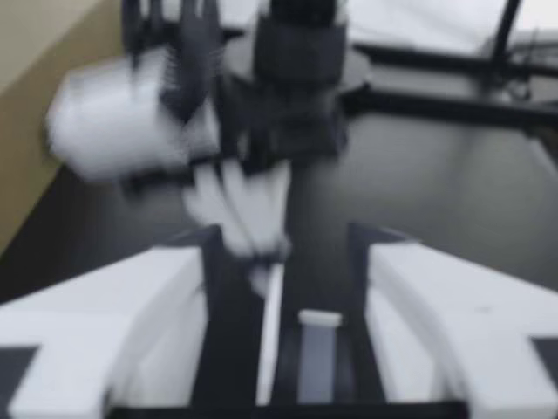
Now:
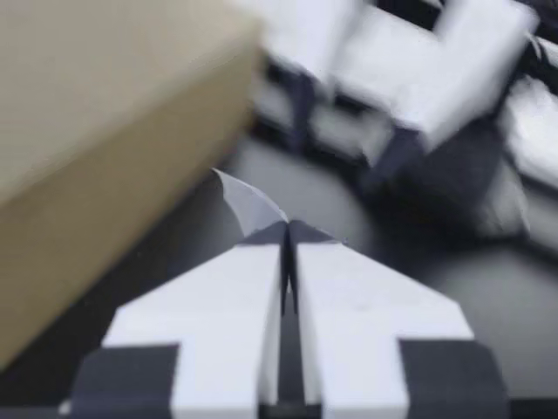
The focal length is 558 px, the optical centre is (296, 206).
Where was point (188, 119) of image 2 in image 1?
[70, 70]
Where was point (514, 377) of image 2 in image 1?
[380, 197]
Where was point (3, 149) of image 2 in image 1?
out of view
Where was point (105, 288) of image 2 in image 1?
[45, 218]
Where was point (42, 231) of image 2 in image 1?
out of view
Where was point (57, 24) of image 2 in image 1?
out of view
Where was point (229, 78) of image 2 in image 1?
[95, 29]
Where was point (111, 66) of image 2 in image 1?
out of view
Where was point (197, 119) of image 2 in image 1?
[77, 69]
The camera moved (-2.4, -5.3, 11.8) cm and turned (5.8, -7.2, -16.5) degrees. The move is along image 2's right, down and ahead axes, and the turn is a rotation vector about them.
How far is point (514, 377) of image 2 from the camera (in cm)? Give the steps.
Same point in image 1: (380, 197)
Lens distortion: small
With the camera's turn undone = (380, 197) rotated by (-5.8, 7.2, 16.5) degrees = (444, 289)
Parallax in y = 289 - 377 = -88 px
Pixels from centre = 289 - 206 = 83 px
Depth = (focal length · move down - pixels from centre · move ahead) / parallax = (558 · (-5.3) - 83 · 11.8) / (-88) = (-2957.4 - 979.4) / (-88) = -3936.8 / (-88) = 44.7 cm
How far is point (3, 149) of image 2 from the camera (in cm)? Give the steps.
Same point in image 1: out of view, so can't triangulate
Depth by eye ≈ 28.5 cm
